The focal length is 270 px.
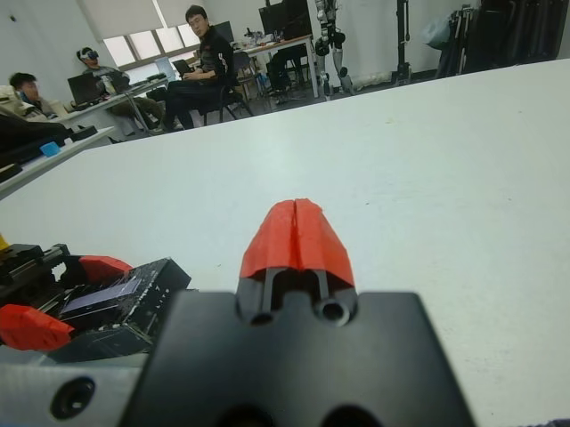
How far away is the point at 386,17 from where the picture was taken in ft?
8.782

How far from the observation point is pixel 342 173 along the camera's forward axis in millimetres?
322

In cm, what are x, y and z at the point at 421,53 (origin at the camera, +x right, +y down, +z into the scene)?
(134.6, -185.9, 277.2)

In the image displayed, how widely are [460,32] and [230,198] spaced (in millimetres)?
2620

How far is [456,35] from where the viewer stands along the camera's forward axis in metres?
2.036

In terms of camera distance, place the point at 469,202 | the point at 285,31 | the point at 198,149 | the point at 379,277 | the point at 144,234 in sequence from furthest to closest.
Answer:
the point at 285,31, the point at 198,149, the point at 144,234, the point at 469,202, the point at 379,277

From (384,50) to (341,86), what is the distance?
0.581m

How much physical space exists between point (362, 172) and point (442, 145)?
0.339 ft

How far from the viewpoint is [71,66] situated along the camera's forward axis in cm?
286.9

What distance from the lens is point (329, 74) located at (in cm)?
298.3

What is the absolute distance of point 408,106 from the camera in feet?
1.502

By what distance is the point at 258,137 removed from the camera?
1.710 ft

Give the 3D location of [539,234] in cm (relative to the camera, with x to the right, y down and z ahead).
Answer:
(17.2, 0.3, 18.3)

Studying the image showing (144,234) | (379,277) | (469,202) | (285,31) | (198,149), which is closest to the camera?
(379,277)

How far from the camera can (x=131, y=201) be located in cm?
41.4

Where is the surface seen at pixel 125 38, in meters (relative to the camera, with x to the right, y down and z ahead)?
(-2.181, -2.487, 3.382)

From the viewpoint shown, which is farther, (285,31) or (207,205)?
(285,31)

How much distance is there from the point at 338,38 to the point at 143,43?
2710 millimetres

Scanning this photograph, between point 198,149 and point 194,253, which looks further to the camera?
point 198,149

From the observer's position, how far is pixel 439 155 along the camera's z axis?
0.302 metres

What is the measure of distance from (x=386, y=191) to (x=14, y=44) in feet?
12.859

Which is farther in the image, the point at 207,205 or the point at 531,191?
the point at 207,205
